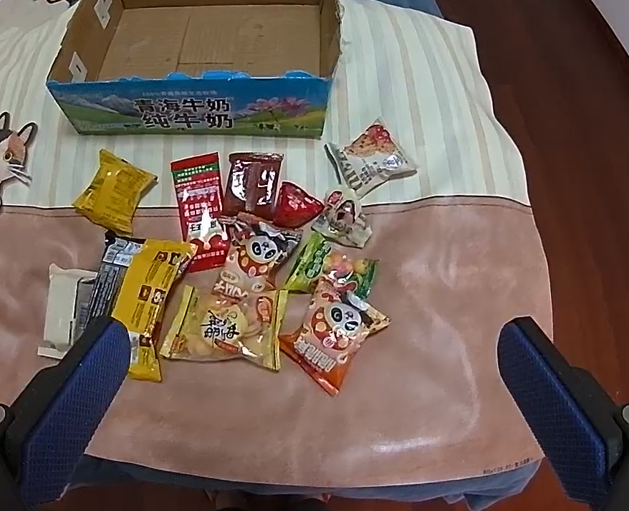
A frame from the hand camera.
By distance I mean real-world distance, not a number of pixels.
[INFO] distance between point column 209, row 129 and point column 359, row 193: 0.208 m.
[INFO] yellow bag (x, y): column 114, row 186
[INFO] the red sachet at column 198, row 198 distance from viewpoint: 0.529 m.
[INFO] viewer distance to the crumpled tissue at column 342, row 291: Not in frame.
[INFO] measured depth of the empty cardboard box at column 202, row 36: 0.600 m.
